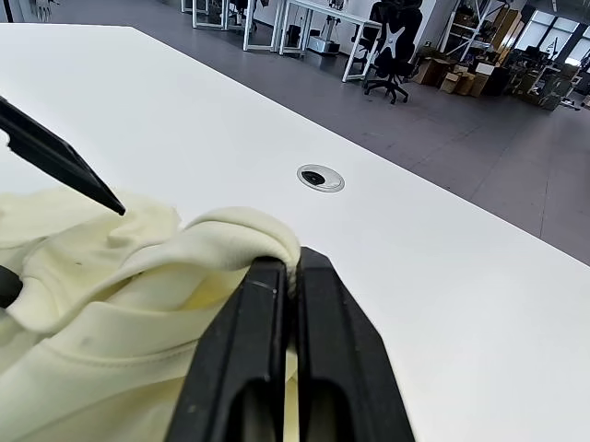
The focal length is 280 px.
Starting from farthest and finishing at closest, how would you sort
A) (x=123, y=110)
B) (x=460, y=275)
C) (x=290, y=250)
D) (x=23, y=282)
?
(x=123, y=110) > (x=460, y=275) > (x=23, y=282) > (x=290, y=250)

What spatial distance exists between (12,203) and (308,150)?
0.308 m

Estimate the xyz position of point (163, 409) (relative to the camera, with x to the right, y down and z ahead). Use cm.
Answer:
(-5.8, 7.6, 12.4)

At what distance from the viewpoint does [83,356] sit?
4.27 inches

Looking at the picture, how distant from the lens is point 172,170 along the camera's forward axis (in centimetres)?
29.7

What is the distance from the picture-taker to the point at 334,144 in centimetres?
41.9

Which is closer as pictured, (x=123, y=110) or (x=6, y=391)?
(x=6, y=391)

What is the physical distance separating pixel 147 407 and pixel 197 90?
485mm

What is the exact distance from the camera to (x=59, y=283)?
147mm

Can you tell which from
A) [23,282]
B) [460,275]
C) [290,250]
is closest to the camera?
[290,250]

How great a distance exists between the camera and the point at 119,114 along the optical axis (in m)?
0.360

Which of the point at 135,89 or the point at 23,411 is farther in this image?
the point at 135,89

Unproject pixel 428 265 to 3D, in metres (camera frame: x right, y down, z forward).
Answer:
(0.125, 0.027, 0.263)

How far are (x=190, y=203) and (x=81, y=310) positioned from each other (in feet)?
0.510

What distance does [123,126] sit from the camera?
340 mm

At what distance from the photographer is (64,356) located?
0.354ft

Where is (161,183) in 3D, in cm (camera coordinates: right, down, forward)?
(-13.1, -5.3, 27.7)

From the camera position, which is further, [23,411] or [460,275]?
[460,275]

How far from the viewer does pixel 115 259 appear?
0.559 ft

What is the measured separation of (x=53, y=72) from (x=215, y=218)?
528mm

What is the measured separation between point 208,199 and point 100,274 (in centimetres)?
13.2

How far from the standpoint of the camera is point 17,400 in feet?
0.340

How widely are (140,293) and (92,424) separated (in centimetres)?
6.2
